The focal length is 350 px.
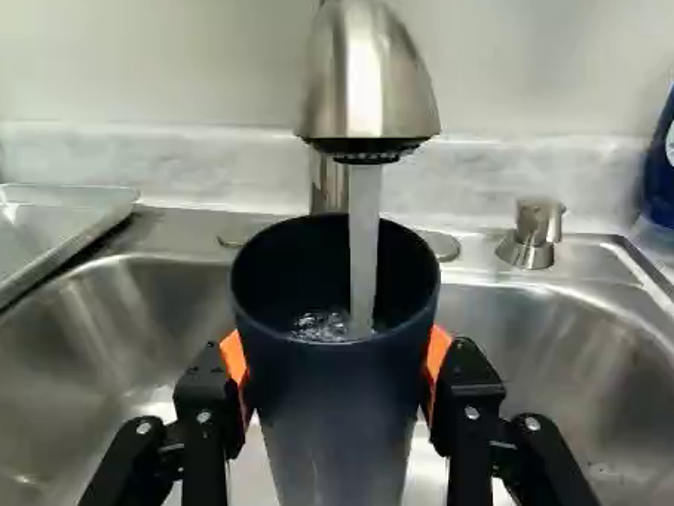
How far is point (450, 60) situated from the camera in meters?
0.377

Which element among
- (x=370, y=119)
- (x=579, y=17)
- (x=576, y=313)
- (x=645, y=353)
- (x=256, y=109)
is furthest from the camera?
(x=256, y=109)

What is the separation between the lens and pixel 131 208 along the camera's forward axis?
1.414ft

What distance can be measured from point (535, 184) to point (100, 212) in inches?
20.21

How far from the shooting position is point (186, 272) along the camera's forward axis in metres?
0.366

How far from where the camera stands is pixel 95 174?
0.473m

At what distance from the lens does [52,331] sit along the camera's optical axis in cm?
33.1

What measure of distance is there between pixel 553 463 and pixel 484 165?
35.5 centimetres

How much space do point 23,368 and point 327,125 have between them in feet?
1.199

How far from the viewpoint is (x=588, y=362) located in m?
0.302

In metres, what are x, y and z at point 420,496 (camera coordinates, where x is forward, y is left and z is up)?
(0.344, -0.083, -0.241)

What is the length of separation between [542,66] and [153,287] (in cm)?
46.7

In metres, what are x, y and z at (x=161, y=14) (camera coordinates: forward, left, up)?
(0.391, 0.193, 0.262)

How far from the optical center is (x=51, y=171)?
480 millimetres

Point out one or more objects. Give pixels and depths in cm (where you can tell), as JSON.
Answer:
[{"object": "stainless-steel sink", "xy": [596, 389], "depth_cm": 30.1}, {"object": "silver tap", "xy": [370, 76], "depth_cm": 11.7}, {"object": "tall dark-blue cup", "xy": [337, 448]}]

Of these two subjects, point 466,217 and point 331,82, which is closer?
point 331,82

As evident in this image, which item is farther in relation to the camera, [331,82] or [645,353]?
[645,353]

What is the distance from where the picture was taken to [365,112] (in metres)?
0.114
